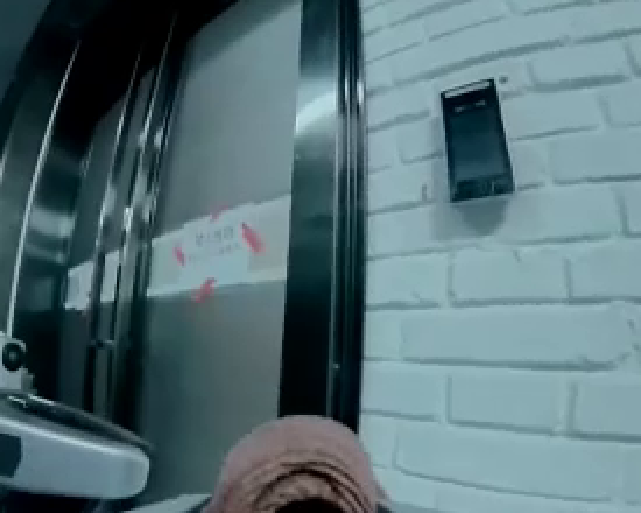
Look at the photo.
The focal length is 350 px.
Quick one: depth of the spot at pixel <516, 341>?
33.7 centimeters.
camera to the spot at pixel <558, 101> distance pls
37.3 centimeters.
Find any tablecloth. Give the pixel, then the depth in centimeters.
I'd need a view that shows the tablecloth, and this one doesn't.
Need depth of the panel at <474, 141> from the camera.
39.2 centimeters.
